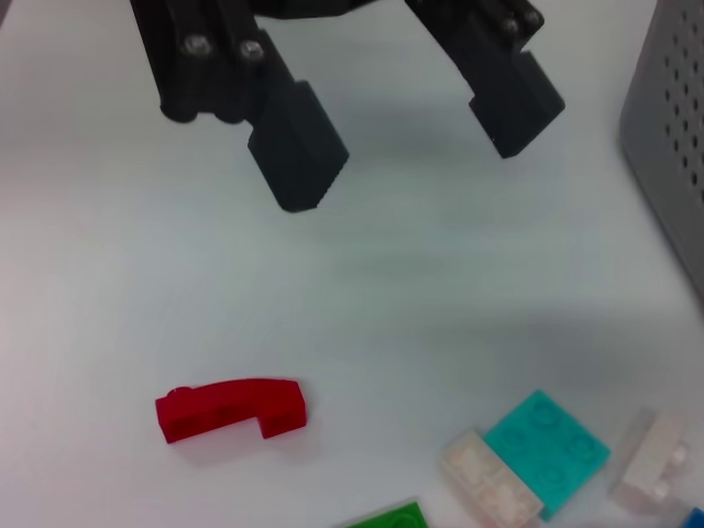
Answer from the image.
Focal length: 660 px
Estimate the camera's range to the spot at pixel (x=384, y=169).
Options: 9.4cm | 31.9cm | 17.3cm
Answer: 31.9cm
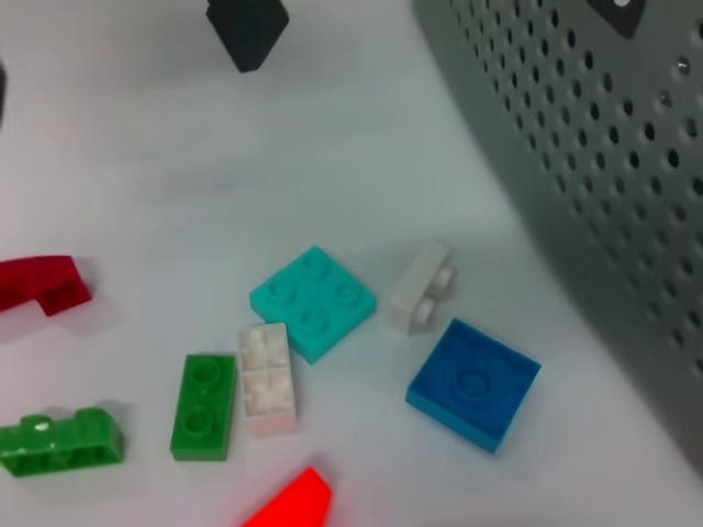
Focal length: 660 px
Estimate the camera's range to the spot at pixel (x=157, y=299).
Options: 2.2cm | 23.3cm | 10.6cm | 4.8cm
Answer: 23.3cm
